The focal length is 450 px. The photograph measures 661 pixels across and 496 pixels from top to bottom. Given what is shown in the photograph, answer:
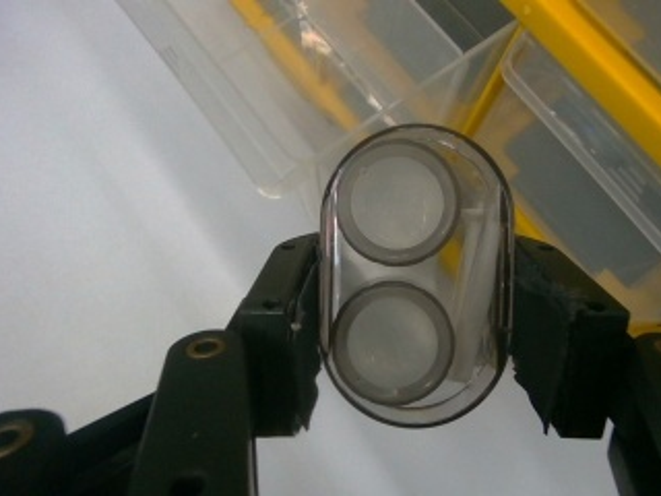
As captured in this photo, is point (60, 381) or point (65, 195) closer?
point (60, 381)

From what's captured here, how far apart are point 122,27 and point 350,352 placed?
0.401 metres

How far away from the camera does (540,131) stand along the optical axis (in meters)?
0.180

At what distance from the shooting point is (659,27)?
12.0cm

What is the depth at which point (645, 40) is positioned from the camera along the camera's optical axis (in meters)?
0.123

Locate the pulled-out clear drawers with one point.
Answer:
(364,71)

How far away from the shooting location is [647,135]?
0.131 m

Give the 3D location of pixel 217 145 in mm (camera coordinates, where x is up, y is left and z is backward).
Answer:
(79, 86, -354)

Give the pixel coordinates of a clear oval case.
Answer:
(416, 275)

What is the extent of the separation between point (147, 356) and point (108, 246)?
85 millimetres

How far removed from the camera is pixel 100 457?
0.063 m

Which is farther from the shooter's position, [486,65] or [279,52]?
[279,52]

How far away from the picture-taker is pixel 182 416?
0.055 m

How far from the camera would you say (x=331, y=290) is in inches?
3.39

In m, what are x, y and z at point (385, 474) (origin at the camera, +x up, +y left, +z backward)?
(-0.149, -0.036, -0.293)

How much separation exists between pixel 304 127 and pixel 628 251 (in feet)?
0.812

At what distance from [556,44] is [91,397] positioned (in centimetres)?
33.2

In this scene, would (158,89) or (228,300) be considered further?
(158,89)

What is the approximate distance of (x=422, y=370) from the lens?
0.076 m
